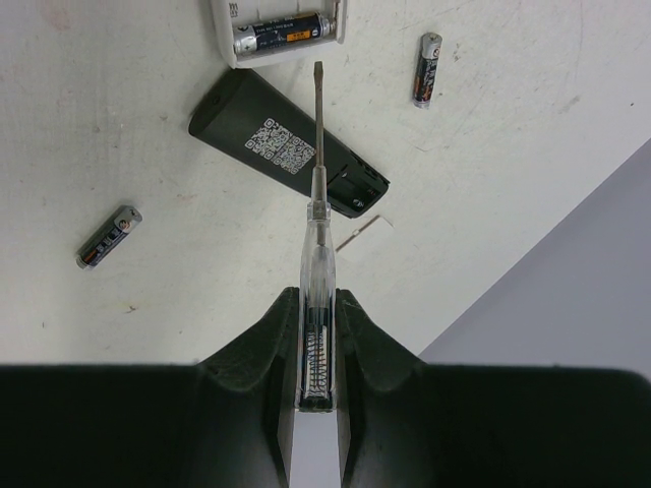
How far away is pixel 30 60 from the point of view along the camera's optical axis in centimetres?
13.8

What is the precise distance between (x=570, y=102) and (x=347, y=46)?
0.248 metres

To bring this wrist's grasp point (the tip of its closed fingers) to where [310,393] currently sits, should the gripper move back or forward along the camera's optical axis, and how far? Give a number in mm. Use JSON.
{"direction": "back", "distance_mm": 35}

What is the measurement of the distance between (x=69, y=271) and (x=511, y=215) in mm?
452

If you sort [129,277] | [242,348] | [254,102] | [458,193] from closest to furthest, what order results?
[242,348]
[254,102]
[129,277]
[458,193]

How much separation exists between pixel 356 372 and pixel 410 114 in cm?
21.9

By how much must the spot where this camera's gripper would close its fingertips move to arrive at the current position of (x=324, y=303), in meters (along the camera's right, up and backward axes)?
(0.003, -0.001, 0.019)

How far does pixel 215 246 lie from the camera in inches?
10.37

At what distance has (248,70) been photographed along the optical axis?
0.553ft

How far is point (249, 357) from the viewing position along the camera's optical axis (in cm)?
8.0

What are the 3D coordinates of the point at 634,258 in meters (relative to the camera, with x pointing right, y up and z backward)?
(0.437, -0.023, -0.557)

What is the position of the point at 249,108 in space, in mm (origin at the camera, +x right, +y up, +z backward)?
(-33, 60, -178)

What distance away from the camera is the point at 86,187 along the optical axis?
186mm

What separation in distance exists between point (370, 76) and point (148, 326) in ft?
0.762

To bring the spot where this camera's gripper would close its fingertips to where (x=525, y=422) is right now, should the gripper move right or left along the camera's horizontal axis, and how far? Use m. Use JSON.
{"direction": "right", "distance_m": 0.019}

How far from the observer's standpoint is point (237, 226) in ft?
0.849

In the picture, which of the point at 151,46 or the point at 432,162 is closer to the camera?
the point at 151,46

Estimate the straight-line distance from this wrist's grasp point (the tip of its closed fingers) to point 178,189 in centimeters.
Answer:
10.8

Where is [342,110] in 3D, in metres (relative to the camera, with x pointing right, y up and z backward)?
(0.011, 0.074, -0.224)

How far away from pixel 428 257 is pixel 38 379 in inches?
17.62

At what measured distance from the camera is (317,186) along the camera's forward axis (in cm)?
14.7

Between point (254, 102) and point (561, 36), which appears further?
point (561, 36)

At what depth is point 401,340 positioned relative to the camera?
0.689 metres

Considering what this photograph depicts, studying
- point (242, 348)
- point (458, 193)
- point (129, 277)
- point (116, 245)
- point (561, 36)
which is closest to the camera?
point (242, 348)

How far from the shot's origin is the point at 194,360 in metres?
0.374

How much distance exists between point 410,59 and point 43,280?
0.235m

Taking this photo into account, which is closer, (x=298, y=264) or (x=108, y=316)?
(x=108, y=316)
